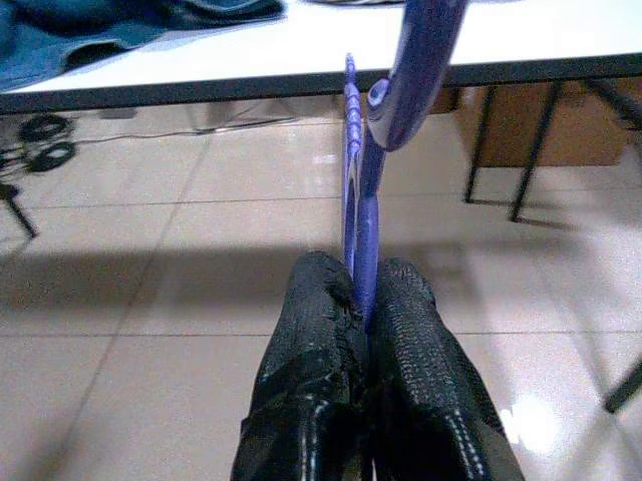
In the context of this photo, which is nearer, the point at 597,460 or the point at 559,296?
the point at 597,460

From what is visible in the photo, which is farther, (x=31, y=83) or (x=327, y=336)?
(x=31, y=83)

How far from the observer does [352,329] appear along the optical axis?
0.221 ft

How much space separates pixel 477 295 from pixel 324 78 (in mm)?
854

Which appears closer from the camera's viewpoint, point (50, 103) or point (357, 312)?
point (357, 312)

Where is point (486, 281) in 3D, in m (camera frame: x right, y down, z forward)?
(0.430, 0.120, 1.061)

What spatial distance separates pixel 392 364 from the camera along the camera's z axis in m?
0.062

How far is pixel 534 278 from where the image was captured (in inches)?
41.54

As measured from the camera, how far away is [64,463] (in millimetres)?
807

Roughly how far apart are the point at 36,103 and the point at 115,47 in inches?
4.55

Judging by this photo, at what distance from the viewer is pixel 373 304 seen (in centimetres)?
7.7

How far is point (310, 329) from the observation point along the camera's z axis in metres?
0.063

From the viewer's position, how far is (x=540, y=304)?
0.994m

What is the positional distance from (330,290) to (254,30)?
435mm

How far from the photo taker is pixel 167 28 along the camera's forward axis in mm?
453

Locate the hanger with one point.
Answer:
[359,201]

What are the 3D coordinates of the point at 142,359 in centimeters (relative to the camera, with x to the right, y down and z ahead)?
(-42.5, 29.3, 94.9)

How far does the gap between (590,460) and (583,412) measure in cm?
9.0
